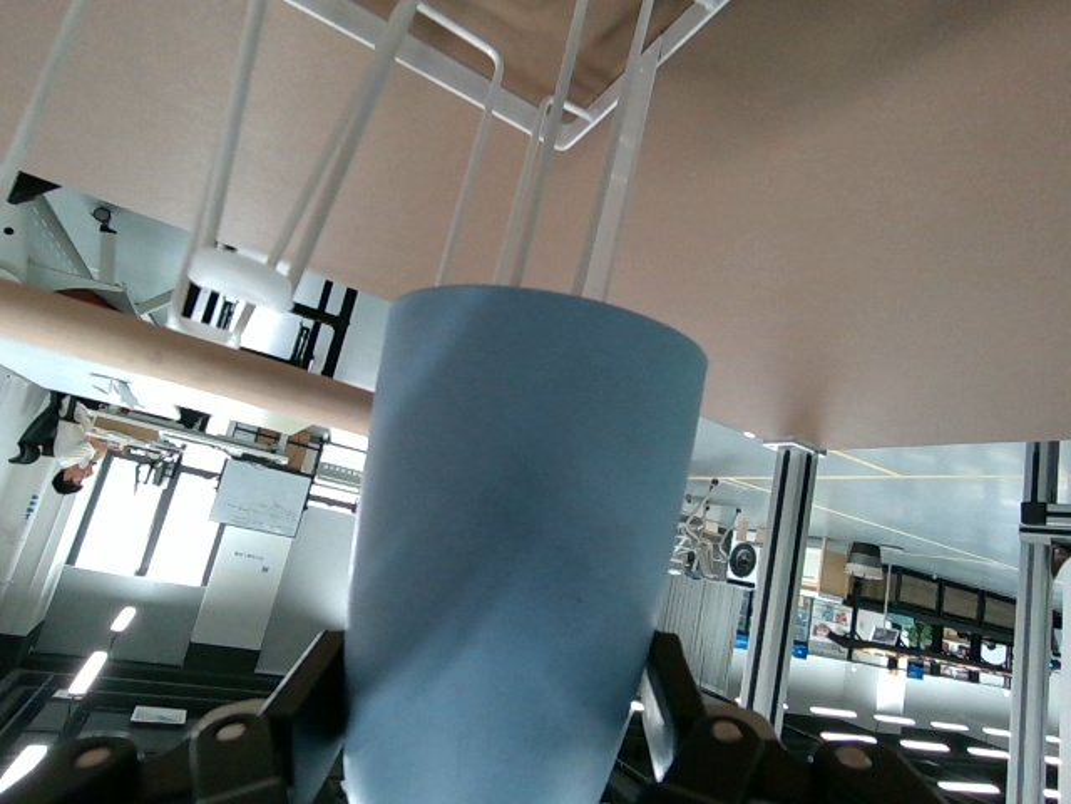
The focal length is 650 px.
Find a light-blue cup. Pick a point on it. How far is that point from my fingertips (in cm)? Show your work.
Where the fingertips would meet: pixel (500, 654), depth ≈ 16.4 cm
Light-blue cup: pixel (532, 417), depth ≈ 11.4 cm
Forward = object depth − fingertip depth = 11.4 − 16.4 = -5.0 cm
Right of the fingertips ≈ 0.9 cm
Down from the fingertips ≈ -6.1 cm
Distance = √(forward² + right² + down²) = √((-5.0)² + 0.9² + (-6.1)²) = 7.9 cm
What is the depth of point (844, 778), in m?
0.097
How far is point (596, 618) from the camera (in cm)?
12.1
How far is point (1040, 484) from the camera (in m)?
1.120
